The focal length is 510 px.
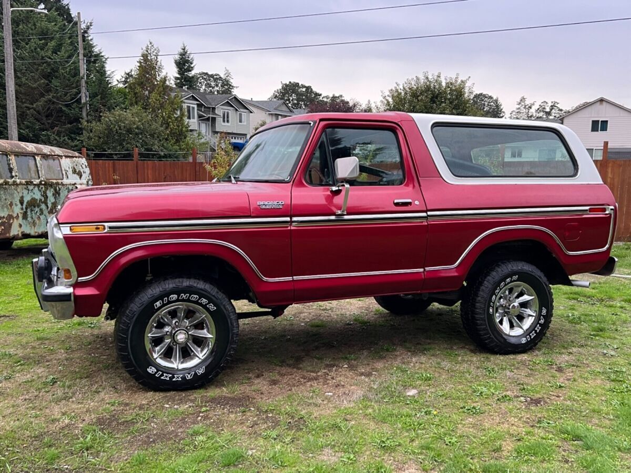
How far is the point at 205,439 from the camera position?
10.3ft

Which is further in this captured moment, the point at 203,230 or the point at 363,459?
the point at 203,230

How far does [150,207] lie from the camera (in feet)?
11.9

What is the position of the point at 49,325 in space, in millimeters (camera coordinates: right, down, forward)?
(-2962, 985, 5676)

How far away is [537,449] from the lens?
9.95 feet

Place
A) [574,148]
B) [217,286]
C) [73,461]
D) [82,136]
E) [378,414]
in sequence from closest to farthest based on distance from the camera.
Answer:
[73,461] → [378,414] → [217,286] → [574,148] → [82,136]

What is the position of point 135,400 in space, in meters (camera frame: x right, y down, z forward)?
(-1.31, 1.20, 3.74)

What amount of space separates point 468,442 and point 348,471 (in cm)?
83

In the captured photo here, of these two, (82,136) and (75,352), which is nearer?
(75,352)

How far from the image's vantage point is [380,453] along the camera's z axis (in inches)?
119

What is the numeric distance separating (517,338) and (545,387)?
798 millimetres

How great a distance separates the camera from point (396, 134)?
4473 mm

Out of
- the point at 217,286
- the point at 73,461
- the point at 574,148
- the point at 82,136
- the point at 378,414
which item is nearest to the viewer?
the point at 73,461

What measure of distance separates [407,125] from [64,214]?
112 inches

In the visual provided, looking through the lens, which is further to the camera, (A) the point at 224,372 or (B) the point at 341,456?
(A) the point at 224,372

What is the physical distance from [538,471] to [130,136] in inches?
1009

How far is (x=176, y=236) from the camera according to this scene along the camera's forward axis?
3662 millimetres

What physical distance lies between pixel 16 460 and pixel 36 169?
330 inches

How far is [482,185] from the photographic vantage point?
15.0 ft

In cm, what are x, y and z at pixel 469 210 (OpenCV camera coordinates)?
(134, -23, 445)

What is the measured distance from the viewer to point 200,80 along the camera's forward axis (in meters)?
76.1

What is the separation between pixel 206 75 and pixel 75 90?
51.6 meters

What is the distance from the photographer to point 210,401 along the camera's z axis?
12.2ft
